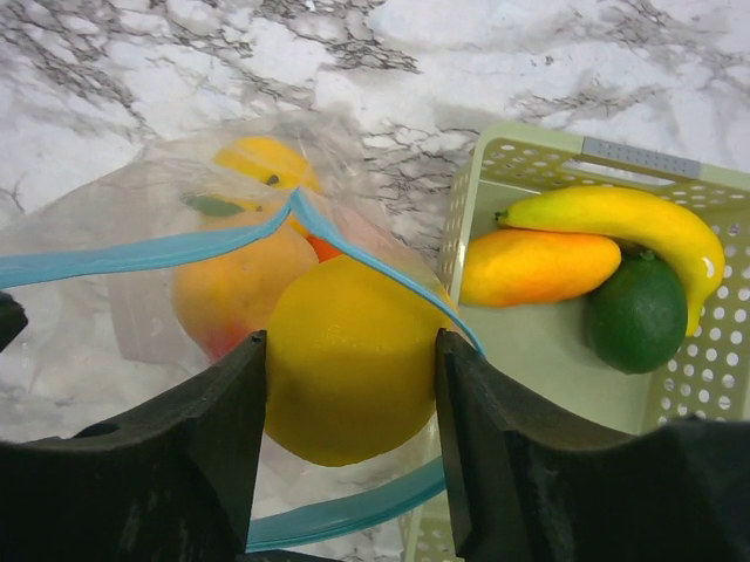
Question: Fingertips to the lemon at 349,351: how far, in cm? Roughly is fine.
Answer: Roughly 2 centimeters

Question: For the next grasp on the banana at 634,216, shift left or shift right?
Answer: Right

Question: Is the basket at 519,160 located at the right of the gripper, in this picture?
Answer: Yes

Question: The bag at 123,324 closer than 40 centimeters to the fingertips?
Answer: Yes

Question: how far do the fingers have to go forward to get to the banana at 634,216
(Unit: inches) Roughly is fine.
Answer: Roughly 5 inches

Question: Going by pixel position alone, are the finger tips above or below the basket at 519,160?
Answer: Below

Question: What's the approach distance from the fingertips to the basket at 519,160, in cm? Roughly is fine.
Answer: Roughly 17 centimeters

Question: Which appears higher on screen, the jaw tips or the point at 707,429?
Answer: The jaw tips

